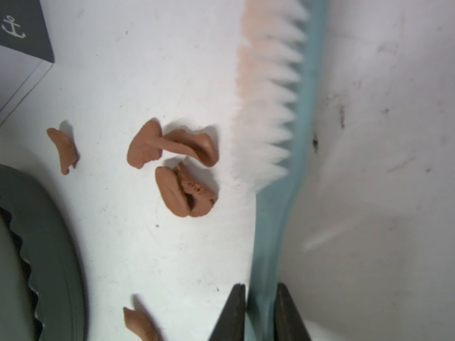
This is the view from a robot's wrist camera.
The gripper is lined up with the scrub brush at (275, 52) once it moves 0 inches to the right and 4 inches up.
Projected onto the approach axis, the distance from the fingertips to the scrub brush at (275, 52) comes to 1 inch.
